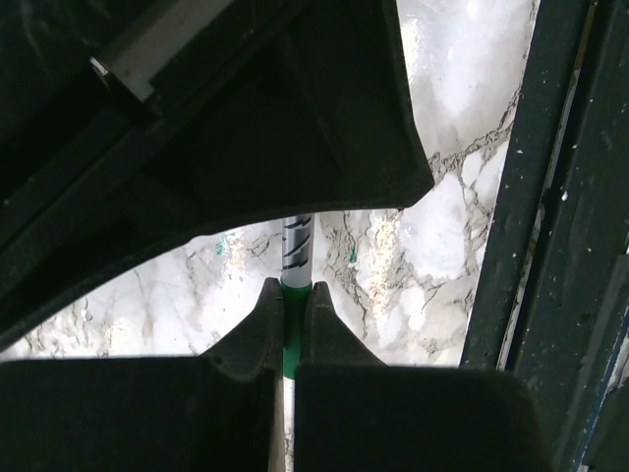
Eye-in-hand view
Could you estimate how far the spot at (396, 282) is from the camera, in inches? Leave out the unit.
8.4
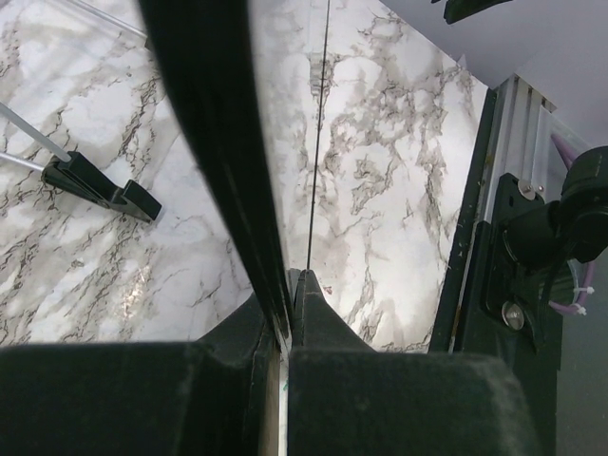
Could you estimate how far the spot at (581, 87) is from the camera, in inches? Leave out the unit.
21.6
